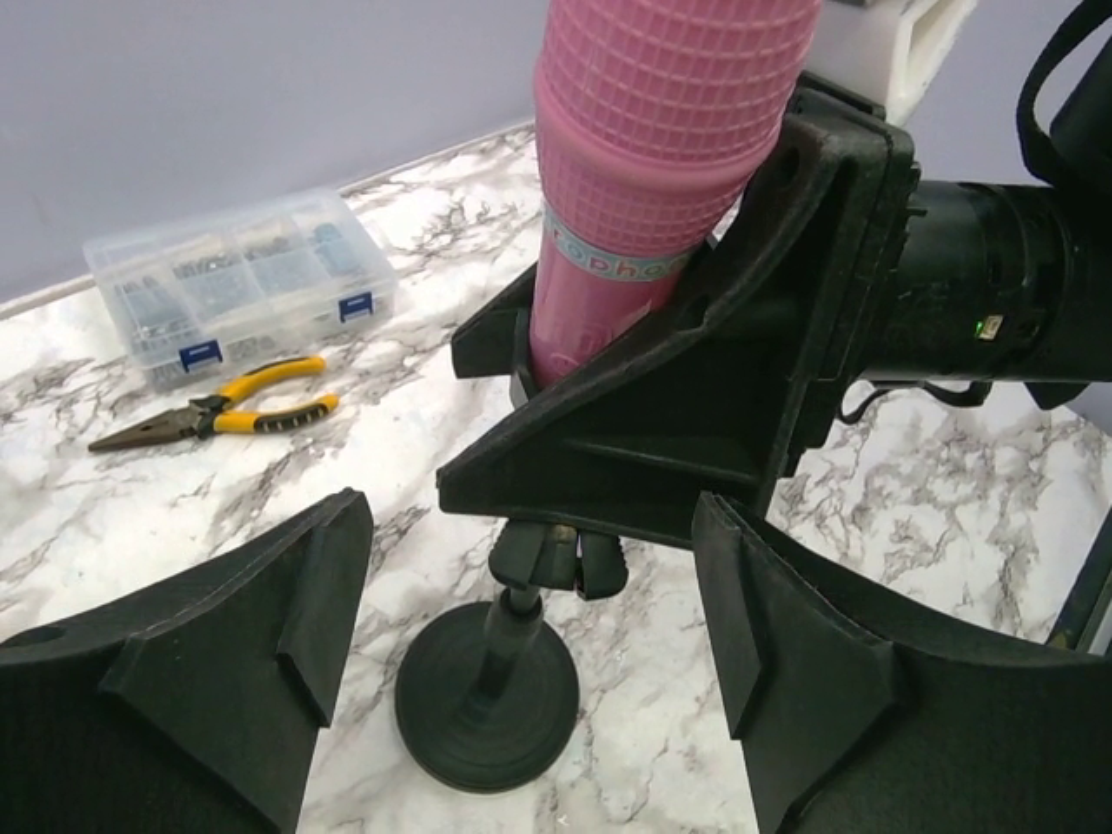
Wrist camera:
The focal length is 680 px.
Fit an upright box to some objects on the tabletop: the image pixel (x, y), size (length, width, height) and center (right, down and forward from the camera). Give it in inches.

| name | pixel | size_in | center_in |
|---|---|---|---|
| black round-base stand | [489, 694] | [4.2, 3.9, 5.9] | [-1.2, 5.0, 13.8] |
| clear plastic organizer box | [186, 301] | [7.7, 5.6, 1.8] | [-9.6, -4.1, 21.4] |

